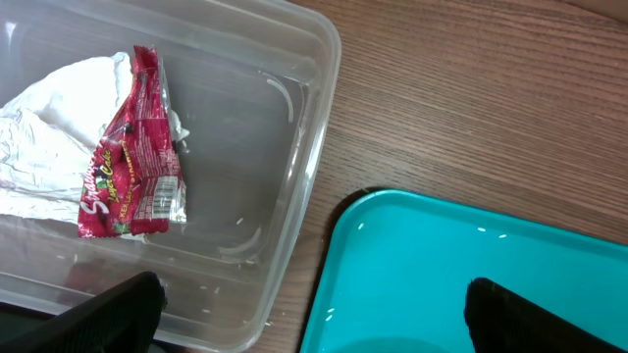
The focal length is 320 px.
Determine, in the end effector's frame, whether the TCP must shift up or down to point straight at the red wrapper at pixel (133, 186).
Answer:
down
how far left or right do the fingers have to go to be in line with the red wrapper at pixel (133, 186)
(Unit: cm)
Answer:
left: 12.7 cm
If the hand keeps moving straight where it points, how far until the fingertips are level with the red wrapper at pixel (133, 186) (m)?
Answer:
approx. 0.126 m
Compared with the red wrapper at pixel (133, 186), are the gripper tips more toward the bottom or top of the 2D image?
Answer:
bottom
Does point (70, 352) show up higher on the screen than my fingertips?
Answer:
no
